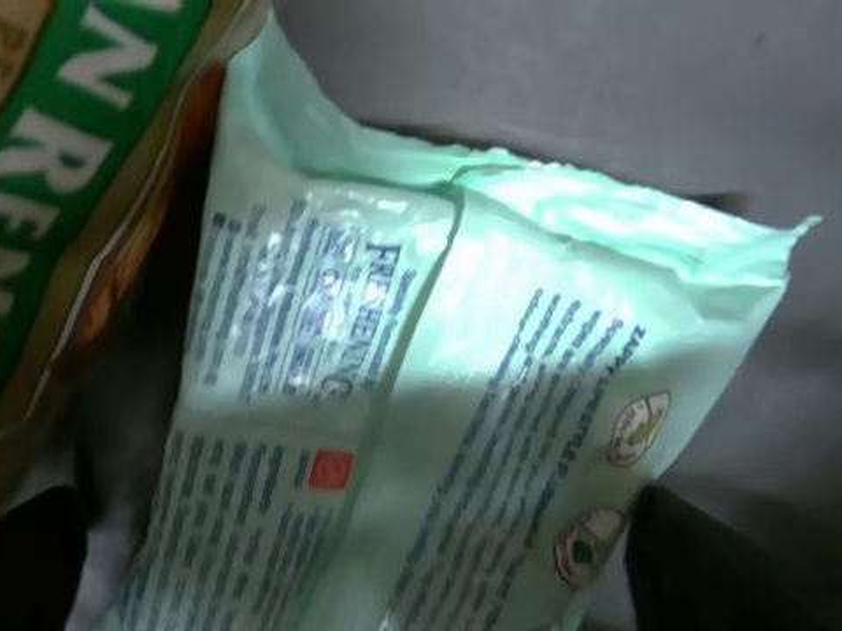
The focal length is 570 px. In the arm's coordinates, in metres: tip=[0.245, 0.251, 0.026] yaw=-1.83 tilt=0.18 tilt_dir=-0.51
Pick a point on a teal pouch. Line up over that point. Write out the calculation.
Teal pouch: pixel (481, 312)
Going straight down, the gripper lands at: (341, 518)
Offset right in the picture: about 0.019 m
Offset up in the picture: about 0.037 m
Picture right, in the arm's axes = (cos(yaw), sin(yaw)) = (cos(-1.83), sin(-1.83)) = (-0.256, -0.967)
Picture up, in the arm's axes = (-sin(yaw), cos(yaw)) = (0.967, -0.256)
Move = offset right * picture right + offset up * picture up = 0.019 * (-0.256, -0.967) + 0.037 * (0.967, -0.256) = (0.031, -0.028) m
New position = tip + move = (0.245, 0.251) + (0.031, -0.028) = (0.276, 0.223) m
Length of the move = sqrt(0.031^2 + (-0.028)^2) = 0.042 m
Lined up before the move (within 0.02 m)? 0.042 >= 0.02, so no
